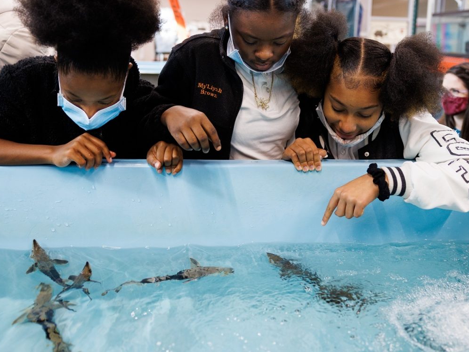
So how far away from us is the girl with afro hair at (x=380, y=120) in this picture (metres)? Leave out the unit. 1.40
For my depth test, please say which of the spot at pixel (x=83, y=69) and the black fleece jacket at (x=200, y=89) is the farther object. black fleece jacket at (x=200, y=89)
Which has the larger distance to the camera, the gold chain necklace at (x=260, y=99) or the spot at pixel (x=194, y=122)? gold chain necklace at (x=260, y=99)
what is distance between the gold chain necklace at (x=260, y=99) and the blue surgical face mask at (x=95, y=117)
Use metres. Leave out the unit. 0.39
